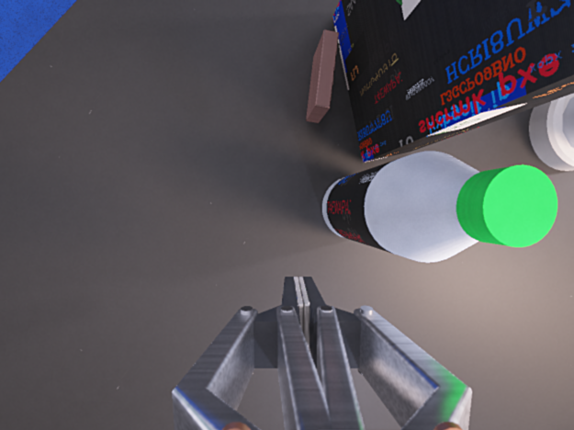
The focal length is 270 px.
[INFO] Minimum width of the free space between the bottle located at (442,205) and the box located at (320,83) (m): 0.057 m
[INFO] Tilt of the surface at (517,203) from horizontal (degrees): 0 deg
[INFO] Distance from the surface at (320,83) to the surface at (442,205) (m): 0.147 m
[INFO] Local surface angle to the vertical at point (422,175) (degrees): 28 deg
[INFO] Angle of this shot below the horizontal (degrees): 83 deg
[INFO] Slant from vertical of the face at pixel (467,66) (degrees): 0 deg
